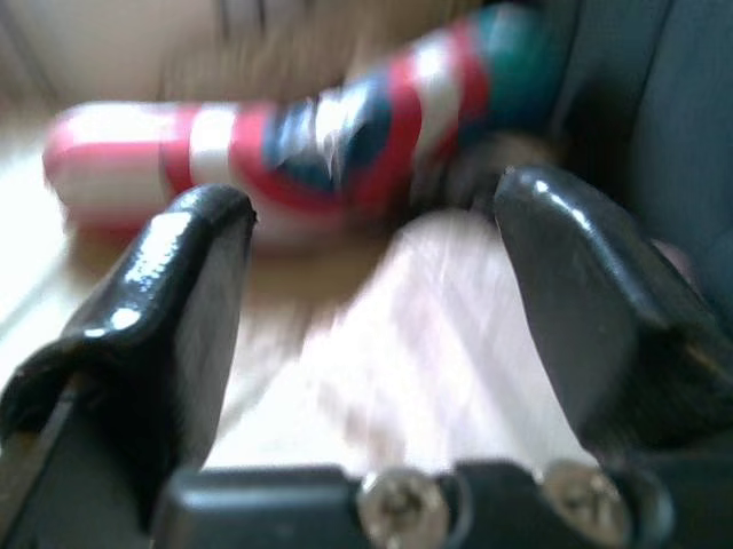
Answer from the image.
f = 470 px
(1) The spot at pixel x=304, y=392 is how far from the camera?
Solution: I'd say 40.6 centimeters.
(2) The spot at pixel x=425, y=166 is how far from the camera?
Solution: I'd say 68.5 centimeters.
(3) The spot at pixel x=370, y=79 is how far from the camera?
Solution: I'd say 71.1 centimeters.
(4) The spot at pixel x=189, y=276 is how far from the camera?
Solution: I'd say 6.2 centimeters.
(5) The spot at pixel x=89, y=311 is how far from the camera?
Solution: I'd say 5.9 centimeters.
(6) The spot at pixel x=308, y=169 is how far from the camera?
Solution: I'd say 65.5 centimeters.
